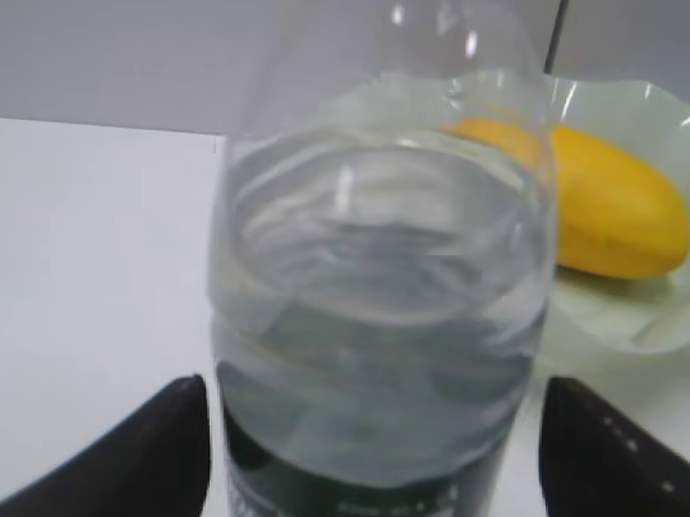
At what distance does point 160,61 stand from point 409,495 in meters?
0.322

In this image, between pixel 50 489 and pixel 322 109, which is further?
pixel 322 109

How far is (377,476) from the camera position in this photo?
0.336 feet

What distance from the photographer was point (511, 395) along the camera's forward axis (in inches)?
8.53

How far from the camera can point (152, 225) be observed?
301 mm

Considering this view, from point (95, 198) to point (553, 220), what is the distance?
22.0 cm

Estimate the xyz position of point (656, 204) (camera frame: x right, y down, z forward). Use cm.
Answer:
(12.4, -2.1, 24.9)

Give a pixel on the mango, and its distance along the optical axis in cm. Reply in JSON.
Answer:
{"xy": [615, 213], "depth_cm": 24.9}

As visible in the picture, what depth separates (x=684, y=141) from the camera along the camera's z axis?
12.13 inches

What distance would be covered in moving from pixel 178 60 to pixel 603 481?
336mm

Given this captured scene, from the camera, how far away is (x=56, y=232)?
29.2 cm

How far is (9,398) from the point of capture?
212 millimetres

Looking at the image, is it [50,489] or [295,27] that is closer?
[50,489]

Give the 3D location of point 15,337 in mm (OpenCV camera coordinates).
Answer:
(-120, 29, 236)

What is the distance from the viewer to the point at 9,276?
265 mm

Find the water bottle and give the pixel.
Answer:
(378, 328)

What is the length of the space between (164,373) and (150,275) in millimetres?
60

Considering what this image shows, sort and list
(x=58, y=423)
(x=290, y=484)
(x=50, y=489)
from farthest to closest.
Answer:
(x=58, y=423) → (x=290, y=484) → (x=50, y=489)

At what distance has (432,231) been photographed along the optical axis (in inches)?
11.54
